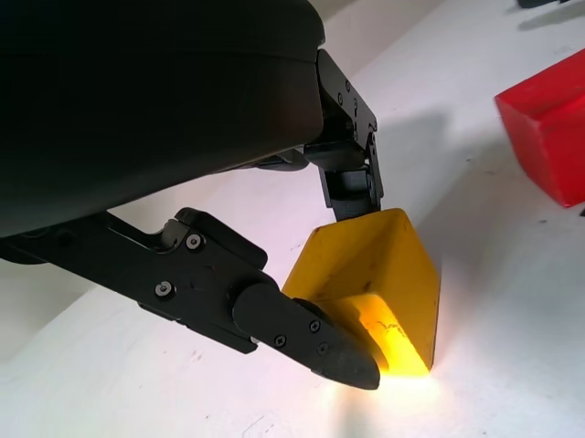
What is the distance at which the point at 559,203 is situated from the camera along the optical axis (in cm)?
17.4

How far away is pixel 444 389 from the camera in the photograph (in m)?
0.14

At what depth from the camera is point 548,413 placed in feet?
0.39

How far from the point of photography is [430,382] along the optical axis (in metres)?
0.15

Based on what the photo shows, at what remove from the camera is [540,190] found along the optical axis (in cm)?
18.7
